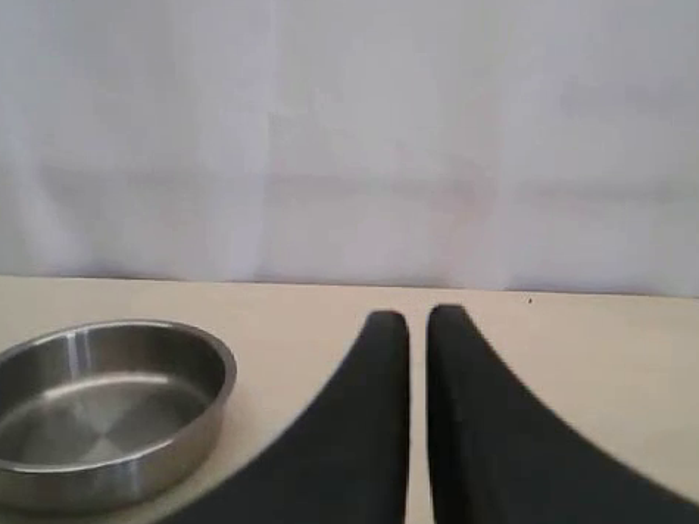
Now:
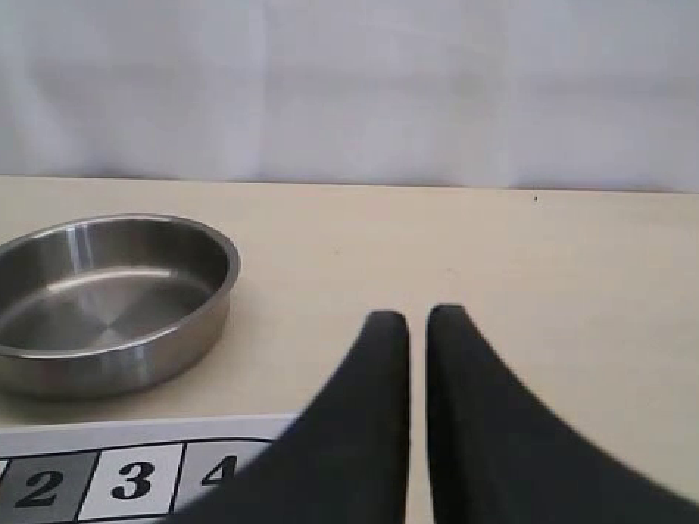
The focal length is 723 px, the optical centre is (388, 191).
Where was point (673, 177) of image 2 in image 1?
[665, 280]
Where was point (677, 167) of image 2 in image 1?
[669, 270]
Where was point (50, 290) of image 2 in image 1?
[46, 397]
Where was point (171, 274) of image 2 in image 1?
[168, 380]
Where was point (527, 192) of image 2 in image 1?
[522, 294]
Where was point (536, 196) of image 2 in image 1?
[530, 298]
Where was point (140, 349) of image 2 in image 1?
[134, 463]
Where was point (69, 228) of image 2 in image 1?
[70, 334]
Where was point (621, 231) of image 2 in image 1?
[616, 336]
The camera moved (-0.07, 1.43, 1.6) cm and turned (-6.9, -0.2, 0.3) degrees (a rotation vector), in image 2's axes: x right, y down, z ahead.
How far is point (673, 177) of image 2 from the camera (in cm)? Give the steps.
Match in image 1: (665, 280)
Lens distortion: small
Corrected for the turn = (665, 280) rotated by (6.9, 0.2, -0.3) degrees = (666, 191)
Shift in y = 191 - 177 = 14 px
Pixels from centre = 191 - 191 = 0 px
Depth = (focal length * move down - pixels from centre * move ahead) / shift = (723 * 1.43 - 0 * 1.6) / 14 = (1033.89 - 0) / 14 = 1033.89 / 14 = 73.8 cm
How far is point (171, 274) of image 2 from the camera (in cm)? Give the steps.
Match in image 1: (168, 380)
Lens distortion: small
Corrected for the turn = (168, 380) rotated by (6.9, 0.2, -0.3) degrees = (177, 290)
Shift in y = 290 - 274 = 16 px
Pixels from centre = 290 - 191 = 99 px
Depth = (focal length * move down - pixels from centre * move ahead) / shift = (723 * 1.43 - 99 * 1.6) / 16 = (1033.89 - 158.4) / 16 = 875.49 / 16 = 54.7 cm
